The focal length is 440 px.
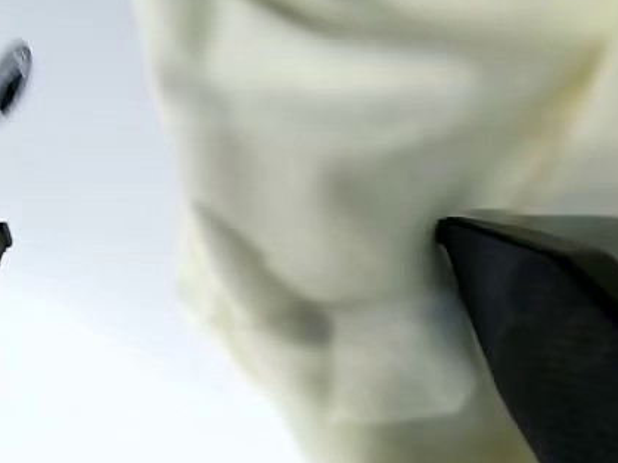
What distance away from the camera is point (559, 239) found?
0.245ft

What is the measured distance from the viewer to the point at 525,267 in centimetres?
7.4

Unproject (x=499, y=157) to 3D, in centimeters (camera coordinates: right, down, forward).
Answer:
(4.1, -1.6, 10.3)

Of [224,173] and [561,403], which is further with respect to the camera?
[224,173]

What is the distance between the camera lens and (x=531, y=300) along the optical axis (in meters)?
0.073

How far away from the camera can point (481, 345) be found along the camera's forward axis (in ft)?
0.271

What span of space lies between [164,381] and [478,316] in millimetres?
122

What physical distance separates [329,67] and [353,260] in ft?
0.151

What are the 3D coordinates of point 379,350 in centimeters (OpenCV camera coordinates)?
(1.4, 2.4, 9.2)

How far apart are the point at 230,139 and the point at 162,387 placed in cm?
10.1

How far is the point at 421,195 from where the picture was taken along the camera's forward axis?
0.096 meters

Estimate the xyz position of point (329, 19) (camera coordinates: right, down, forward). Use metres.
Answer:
(0.005, -0.052, 0.110)

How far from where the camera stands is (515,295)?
76 mm

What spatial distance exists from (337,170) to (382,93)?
1.9 centimetres

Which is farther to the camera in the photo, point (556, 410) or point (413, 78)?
point (413, 78)

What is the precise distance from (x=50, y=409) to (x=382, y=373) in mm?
181

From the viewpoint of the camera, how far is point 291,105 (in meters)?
0.111

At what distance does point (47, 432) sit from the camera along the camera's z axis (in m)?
0.195

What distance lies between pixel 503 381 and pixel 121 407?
15.0cm

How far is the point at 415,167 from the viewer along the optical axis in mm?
97
